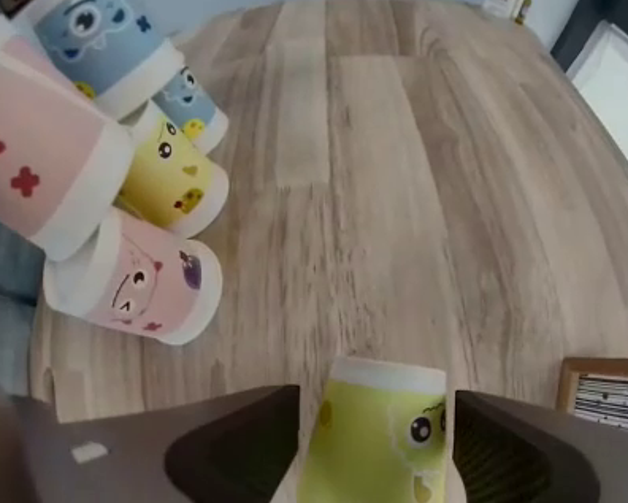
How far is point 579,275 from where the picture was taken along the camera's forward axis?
0.108 metres

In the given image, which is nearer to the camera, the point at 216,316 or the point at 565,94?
the point at 216,316

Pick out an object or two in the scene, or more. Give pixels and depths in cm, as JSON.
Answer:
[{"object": "yellow cup", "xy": [373, 491], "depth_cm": 5.2}]

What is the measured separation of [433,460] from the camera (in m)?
0.056

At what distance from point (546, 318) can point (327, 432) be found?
0.509 ft

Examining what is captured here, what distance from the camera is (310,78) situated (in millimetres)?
235

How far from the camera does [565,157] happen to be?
0.145 metres

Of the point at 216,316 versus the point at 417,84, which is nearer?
the point at 216,316

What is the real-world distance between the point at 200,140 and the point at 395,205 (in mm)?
171

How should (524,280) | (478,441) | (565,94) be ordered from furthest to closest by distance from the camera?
(565,94)
(524,280)
(478,441)

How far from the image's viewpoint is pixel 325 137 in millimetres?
195

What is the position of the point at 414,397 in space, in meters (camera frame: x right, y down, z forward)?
(0.032, 0.050, 0.068)

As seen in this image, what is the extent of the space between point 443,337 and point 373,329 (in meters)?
0.043

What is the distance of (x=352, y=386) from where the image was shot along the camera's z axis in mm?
81

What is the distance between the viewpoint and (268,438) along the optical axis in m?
0.064

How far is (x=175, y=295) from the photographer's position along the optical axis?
12.9 cm

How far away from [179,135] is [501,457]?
0.711ft

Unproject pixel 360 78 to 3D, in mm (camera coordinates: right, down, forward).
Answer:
(39, -182, 222)
